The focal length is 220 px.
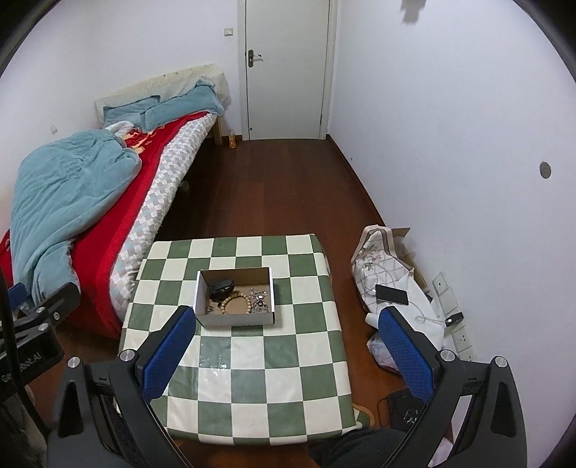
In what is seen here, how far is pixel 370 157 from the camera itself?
1.399 meters

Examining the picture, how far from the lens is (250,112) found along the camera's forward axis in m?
2.047

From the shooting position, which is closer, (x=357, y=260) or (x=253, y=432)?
(x=253, y=432)

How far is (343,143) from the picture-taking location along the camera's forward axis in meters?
1.904

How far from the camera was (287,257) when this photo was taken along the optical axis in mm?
650

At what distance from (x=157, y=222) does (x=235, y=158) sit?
1.419 m

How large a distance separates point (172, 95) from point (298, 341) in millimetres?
2407

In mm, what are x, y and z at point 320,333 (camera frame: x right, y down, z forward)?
(80, 213, 497)

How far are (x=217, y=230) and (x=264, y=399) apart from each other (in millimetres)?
1106

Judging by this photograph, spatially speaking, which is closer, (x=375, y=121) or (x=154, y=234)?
(x=154, y=234)

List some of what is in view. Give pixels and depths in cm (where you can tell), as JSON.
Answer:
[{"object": "blue quilt", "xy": [65, 201]}, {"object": "dark wooden floor", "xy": [273, 187], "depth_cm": 166.6}]

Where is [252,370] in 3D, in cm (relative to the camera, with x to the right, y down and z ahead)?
(-7.6, 28.0, 43.3)

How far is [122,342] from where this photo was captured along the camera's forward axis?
0.431 meters

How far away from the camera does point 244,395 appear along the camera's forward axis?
0.391 metres

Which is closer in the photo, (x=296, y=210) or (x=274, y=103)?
(x=296, y=210)

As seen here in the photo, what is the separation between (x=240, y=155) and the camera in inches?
80.53

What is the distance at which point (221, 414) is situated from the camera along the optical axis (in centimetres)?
35.5

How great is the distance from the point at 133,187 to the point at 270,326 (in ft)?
2.847
